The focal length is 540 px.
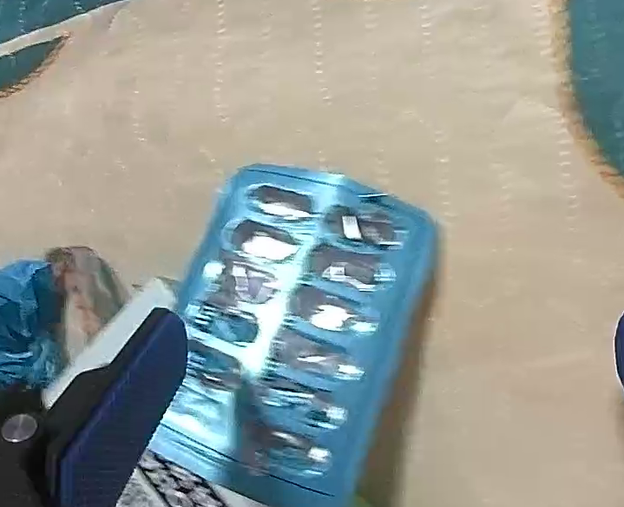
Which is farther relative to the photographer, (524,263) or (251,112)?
(251,112)

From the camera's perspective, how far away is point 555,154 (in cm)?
14.7

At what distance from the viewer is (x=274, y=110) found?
0.585 ft

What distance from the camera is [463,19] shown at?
0.159 metres

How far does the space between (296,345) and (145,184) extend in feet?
0.293

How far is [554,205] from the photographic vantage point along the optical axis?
146mm

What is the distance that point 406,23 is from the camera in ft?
0.541

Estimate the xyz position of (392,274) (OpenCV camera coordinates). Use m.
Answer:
(0.023, 0.006, 0.151)

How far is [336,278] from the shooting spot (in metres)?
0.151

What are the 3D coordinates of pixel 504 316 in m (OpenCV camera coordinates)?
(0.055, 0.020, 0.148)

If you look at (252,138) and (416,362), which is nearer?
(416,362)

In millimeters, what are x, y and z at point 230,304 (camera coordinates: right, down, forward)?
(-24, 15, 153)

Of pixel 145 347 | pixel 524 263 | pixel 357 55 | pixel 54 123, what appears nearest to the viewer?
pixel 145 347

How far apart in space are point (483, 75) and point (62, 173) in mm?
169

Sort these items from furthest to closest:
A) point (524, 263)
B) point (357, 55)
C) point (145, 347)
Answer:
point (357, 55) > point (524, 263) > point (145, 347)

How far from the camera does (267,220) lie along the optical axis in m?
0.160

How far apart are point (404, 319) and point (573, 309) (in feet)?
0.162

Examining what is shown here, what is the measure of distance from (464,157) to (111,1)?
6.41 inches

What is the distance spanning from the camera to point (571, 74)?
0.480 ft

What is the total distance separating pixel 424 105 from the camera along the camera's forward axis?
16.2 cm

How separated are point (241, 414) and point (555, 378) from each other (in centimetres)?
8.9

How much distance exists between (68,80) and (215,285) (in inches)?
4.90

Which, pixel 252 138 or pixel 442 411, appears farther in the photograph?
pixel 252 138
